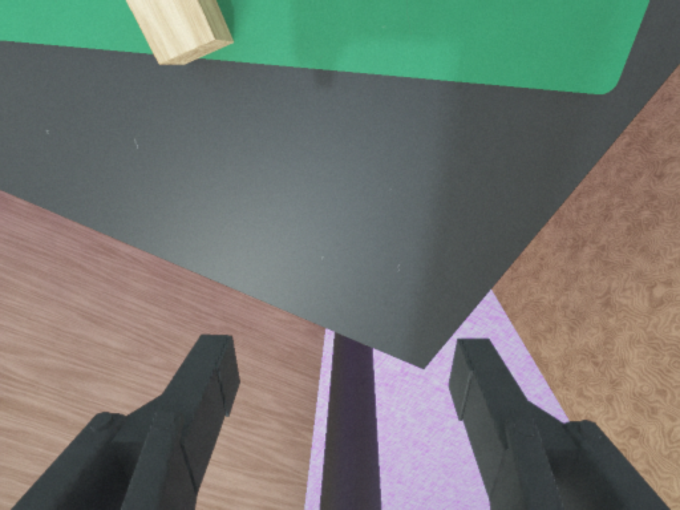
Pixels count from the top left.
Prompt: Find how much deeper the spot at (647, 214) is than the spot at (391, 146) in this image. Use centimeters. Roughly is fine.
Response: By about 19cm.

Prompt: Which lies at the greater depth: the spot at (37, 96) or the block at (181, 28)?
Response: The spot at (37, 96) sits farther back.

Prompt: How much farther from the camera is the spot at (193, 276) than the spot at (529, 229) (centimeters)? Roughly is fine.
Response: Around 53cm, I think.

